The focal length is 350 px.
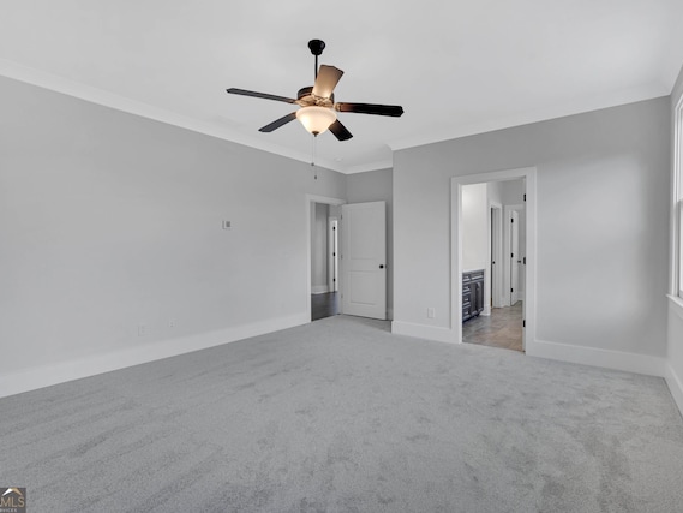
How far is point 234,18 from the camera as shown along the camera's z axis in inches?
90.2

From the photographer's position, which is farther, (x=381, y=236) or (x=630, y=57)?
(x=381, y=236)

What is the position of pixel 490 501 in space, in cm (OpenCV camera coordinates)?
(69, 114, 164)

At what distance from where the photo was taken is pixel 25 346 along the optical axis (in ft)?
9.41

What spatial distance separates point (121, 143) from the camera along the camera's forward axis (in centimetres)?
347

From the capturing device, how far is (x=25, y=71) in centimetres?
284

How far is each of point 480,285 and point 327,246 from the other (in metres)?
4.41

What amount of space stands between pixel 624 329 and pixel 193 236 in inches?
183

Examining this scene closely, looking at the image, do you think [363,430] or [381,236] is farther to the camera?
[381,236]

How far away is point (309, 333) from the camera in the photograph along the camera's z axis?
4912 millimetres

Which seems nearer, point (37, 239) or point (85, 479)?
point (85, 479)

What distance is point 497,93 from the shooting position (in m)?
3.41

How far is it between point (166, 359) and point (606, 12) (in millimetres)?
4707

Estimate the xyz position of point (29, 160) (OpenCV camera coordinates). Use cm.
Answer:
(-265, -81, 290)

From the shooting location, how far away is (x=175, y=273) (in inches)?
154

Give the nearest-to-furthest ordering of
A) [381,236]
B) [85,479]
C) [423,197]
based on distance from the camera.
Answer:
[85,479]
[423,197]
[381,236]

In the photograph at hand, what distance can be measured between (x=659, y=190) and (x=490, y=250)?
10.7 feet

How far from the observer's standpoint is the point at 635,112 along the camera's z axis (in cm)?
338

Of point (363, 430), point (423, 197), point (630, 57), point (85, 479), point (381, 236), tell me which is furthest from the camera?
point (381, 236)

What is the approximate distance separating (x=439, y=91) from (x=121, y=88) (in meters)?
3.01

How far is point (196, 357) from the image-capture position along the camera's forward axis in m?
3.82

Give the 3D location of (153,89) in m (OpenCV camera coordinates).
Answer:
(-1.79, -1.58, 3.27)

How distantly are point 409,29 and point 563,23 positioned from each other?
1023 millimetres
